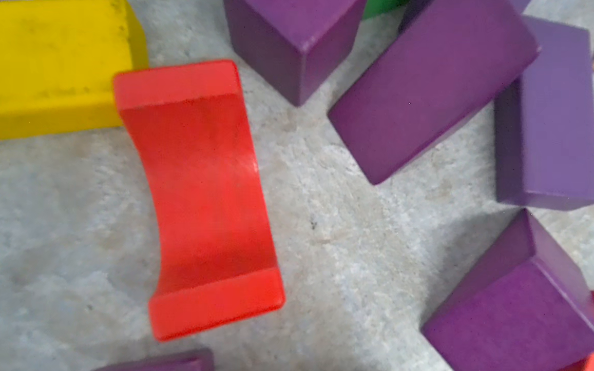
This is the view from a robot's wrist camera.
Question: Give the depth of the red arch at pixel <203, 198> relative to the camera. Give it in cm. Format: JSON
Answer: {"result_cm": 9.7}

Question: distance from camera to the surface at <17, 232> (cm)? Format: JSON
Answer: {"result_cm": 10.5}

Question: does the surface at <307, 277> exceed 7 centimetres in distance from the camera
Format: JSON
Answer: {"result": true}

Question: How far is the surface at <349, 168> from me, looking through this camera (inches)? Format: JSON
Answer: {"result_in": 4.5}

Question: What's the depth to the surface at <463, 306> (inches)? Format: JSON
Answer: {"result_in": 3.6}

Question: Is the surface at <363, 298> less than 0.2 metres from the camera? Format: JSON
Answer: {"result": true}

